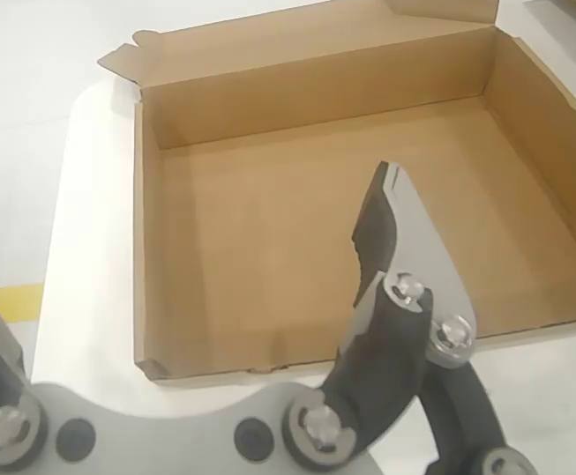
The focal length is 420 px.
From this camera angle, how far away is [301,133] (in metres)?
0.402

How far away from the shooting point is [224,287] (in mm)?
328

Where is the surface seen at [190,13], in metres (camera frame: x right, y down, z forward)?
(-0.382, -0.933, 1.614)

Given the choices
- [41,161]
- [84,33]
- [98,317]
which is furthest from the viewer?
[84,33]

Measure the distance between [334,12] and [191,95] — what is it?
29.1 centimetres

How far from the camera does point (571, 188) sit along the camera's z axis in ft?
1.150

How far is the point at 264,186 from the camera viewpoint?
0.373 m

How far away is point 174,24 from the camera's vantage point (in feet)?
5.198

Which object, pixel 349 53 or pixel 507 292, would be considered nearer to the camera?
pixel 507 292

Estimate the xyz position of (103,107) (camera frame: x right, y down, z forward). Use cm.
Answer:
(-19.7, -13.7, 41.9)

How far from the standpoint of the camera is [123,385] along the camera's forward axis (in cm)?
29.3

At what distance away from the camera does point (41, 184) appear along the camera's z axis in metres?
1.247

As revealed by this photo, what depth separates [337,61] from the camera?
36.7 centimetres

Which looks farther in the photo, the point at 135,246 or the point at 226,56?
the point at 226,56

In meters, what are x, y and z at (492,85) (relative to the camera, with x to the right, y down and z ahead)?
(0.179, -0.133, 0.401)

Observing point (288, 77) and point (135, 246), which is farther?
point (288, 77)

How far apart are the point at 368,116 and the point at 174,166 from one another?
0.614 ft

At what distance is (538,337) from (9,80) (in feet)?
6.087

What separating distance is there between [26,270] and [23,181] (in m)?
0.329

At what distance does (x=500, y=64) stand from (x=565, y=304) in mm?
193

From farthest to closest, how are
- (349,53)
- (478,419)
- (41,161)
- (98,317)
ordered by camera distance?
(41,161), (349,53), (98,317), (478,419)

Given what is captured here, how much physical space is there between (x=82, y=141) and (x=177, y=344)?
0.764 feet

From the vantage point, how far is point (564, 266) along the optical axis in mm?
343
